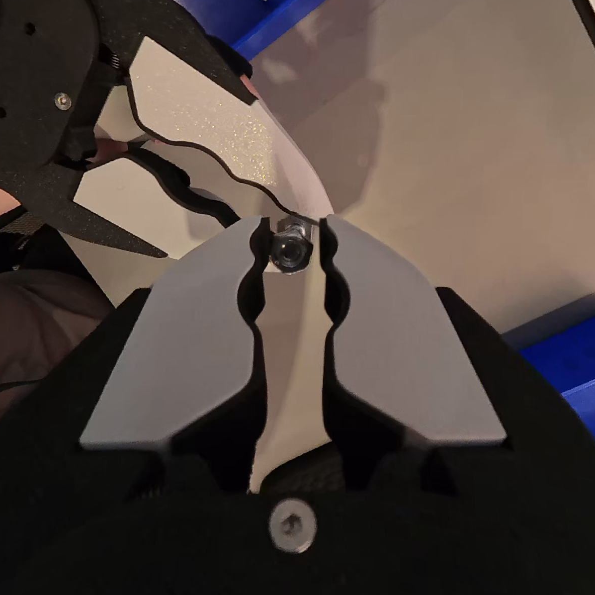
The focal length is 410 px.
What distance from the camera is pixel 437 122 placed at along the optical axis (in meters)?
0.390

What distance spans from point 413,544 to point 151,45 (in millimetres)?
147

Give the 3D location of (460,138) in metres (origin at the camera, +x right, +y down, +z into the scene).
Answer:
(0.168, -0.166, 0.394)

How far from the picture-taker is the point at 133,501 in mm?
62

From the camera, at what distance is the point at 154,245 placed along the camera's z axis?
0.512ft

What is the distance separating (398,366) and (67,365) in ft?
0.204

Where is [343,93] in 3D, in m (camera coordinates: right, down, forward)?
(0.048, -0.212, 0.387)

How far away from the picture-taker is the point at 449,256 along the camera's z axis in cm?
43.9

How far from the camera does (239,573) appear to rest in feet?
0.168

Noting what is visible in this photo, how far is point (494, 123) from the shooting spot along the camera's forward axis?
0.386 m

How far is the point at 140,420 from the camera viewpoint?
0.231ft

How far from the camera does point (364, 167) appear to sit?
0.412m

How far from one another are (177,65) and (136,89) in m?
0.017

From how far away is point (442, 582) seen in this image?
0.050 metres

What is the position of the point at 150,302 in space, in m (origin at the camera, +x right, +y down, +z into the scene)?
(-0.033, 0.000, 0.093)
